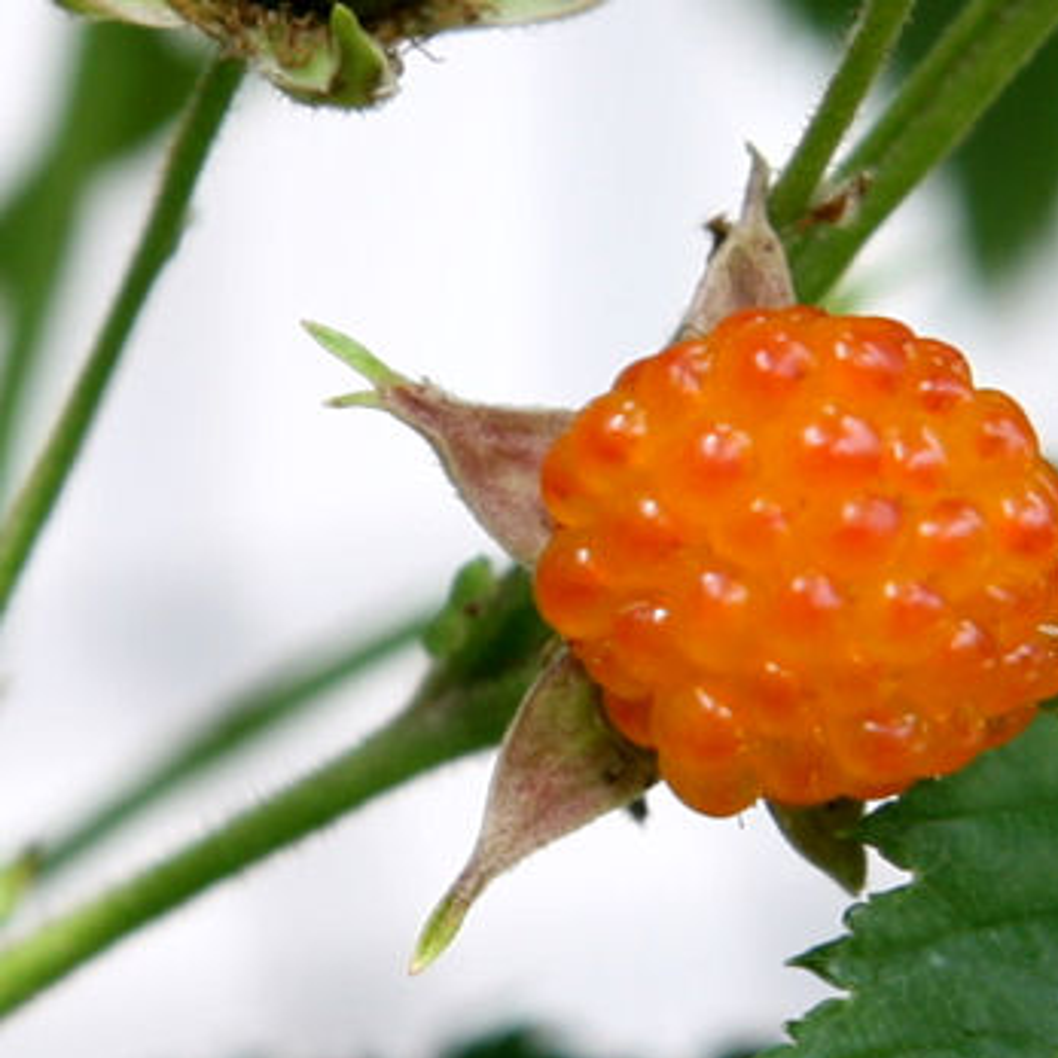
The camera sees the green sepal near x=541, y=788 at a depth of 5 in.
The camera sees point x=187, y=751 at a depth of 7 in.
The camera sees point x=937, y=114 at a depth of 5 in.
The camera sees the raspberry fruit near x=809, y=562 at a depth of 5 in.
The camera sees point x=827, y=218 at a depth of 5 in.
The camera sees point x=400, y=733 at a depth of 5 in.
